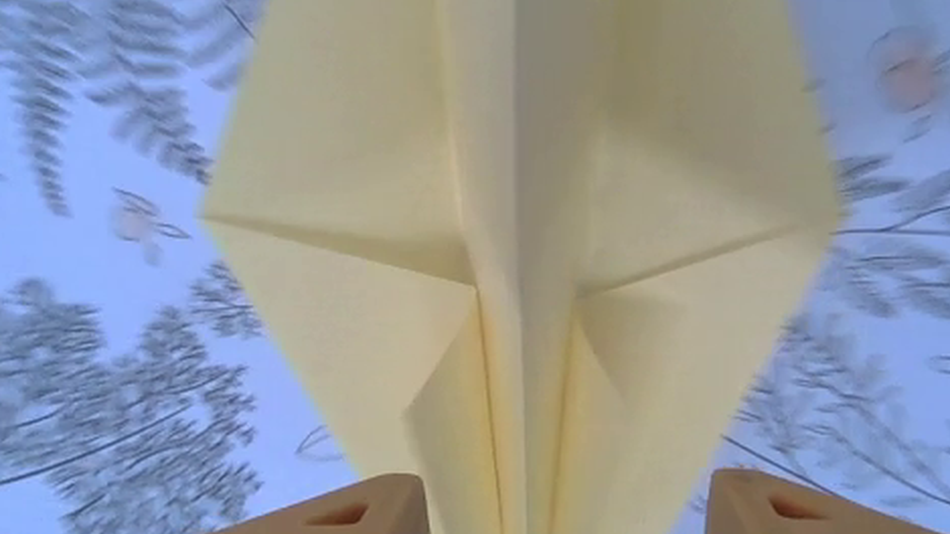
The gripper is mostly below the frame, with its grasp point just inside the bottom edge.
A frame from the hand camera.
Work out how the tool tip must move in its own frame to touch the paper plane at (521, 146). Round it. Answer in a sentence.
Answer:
In the end effector's own frame, reaching the paper plane takes a move of 1 centimeter to the left, 2 centimeters up and 7 centimeters forward.
